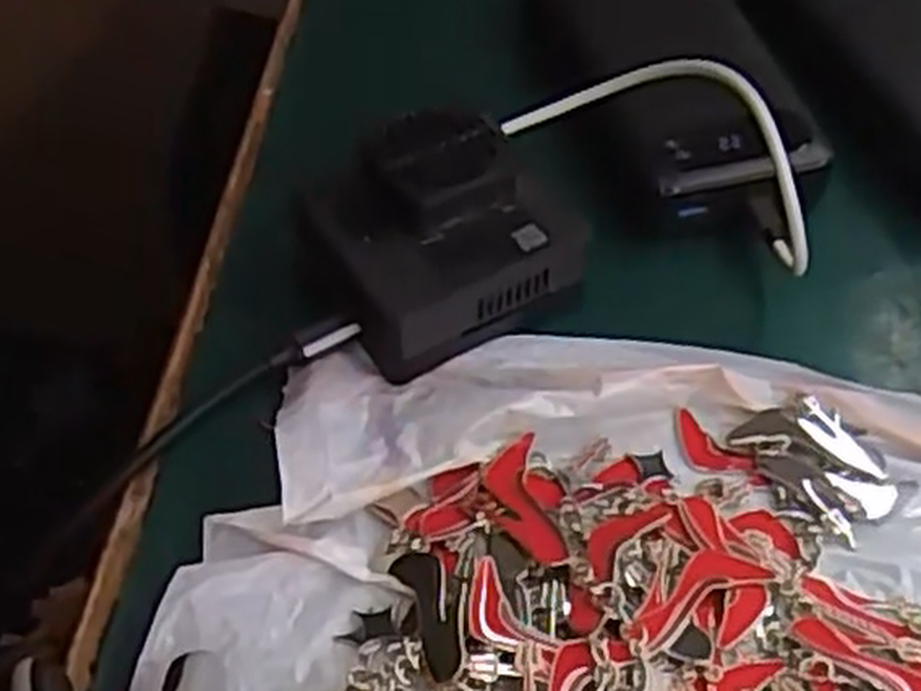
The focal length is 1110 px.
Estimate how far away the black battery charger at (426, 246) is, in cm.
36.3
